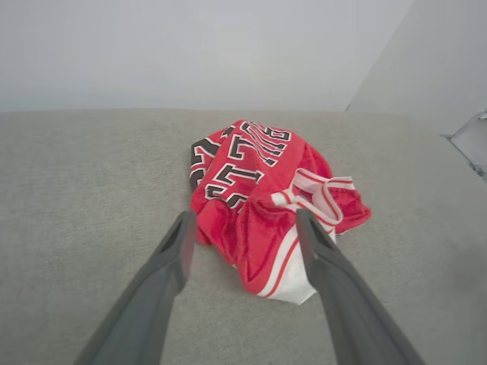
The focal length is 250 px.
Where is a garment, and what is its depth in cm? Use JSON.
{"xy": [261, 197], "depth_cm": 21.9}
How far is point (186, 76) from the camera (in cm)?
53.5
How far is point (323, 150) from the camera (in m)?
0.425
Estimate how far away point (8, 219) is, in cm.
23.9
